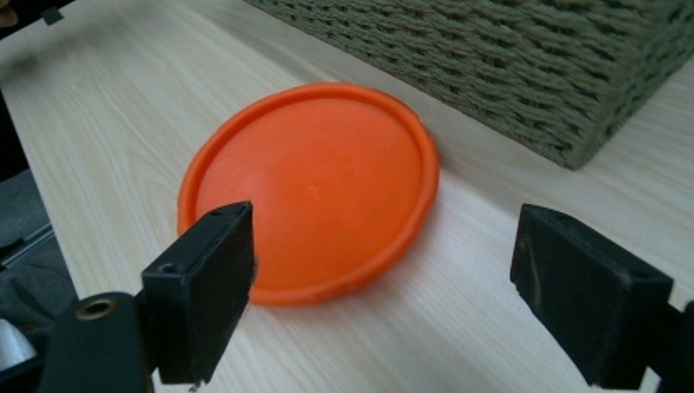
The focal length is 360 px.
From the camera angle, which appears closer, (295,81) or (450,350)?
(450,350)

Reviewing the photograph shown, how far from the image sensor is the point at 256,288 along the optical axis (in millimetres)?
169

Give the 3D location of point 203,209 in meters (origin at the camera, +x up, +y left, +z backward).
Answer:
(-0.008, 0.085, -0.214)

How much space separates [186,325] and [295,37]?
0.307 meters

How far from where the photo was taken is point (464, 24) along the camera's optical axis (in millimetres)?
187

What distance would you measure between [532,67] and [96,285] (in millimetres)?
271

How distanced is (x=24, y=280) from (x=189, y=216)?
27.8 centimetres

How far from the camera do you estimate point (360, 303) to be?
17.9 cm

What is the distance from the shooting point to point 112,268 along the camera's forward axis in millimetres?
224

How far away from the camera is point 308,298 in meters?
0.162

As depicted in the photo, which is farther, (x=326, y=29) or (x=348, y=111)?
(x=326, y=29)

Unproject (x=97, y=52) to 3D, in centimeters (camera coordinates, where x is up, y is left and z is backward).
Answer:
(15.7, 27.1, -39.2)

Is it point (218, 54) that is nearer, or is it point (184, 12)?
point (218, 54)

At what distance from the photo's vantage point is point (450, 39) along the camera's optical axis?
0.654ft

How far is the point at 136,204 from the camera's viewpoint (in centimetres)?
25.0

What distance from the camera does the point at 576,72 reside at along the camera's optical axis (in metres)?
0.156

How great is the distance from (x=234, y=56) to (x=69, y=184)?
0.560 ft

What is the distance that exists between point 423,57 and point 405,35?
0.059 feet

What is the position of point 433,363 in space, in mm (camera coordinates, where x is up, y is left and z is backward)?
(-73, -38, -157)

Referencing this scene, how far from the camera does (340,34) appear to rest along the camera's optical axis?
0.283m

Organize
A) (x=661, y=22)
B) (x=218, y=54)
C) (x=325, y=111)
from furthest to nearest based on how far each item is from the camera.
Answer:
(x=218, y=54) > (x=325, y=111) > (x=661, y=22)

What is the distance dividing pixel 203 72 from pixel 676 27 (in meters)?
0.321

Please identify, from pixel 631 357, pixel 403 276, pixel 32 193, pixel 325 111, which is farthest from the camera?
pixel 32 193
